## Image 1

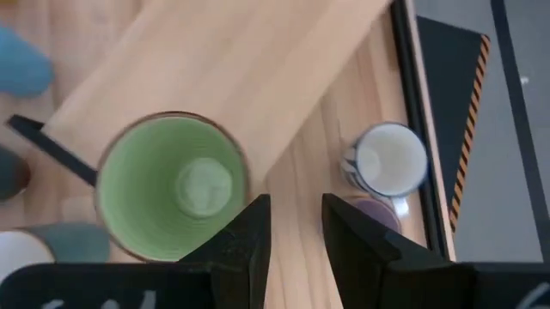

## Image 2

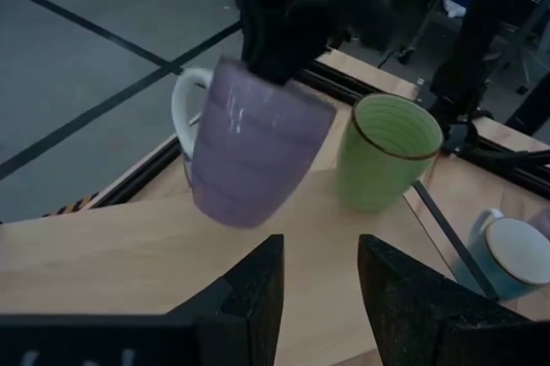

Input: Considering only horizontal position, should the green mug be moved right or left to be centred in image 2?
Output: left
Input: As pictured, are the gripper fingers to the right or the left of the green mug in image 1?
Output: right
